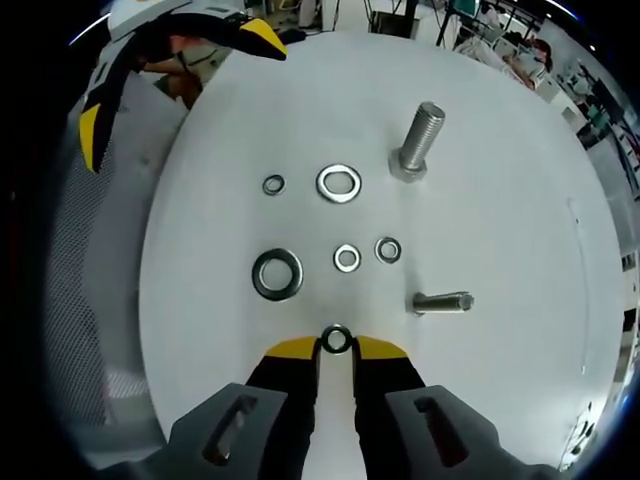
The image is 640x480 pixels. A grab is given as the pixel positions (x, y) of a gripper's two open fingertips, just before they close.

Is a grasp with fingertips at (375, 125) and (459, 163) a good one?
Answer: Yes

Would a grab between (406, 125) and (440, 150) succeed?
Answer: Yes

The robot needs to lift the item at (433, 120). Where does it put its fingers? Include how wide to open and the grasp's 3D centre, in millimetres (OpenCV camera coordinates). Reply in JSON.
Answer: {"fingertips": [[397, 137], [439, 144]], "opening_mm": 34, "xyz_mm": [66, -75, 129]}

